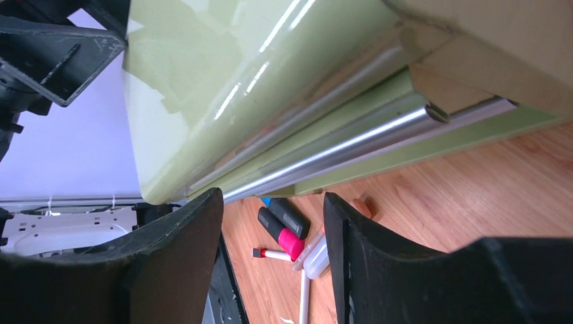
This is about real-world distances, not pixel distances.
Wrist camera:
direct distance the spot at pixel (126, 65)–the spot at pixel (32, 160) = 703 mm
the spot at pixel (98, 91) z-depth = 681 mm
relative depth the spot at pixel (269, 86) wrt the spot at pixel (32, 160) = -649 mm
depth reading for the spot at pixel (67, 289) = 49 mm
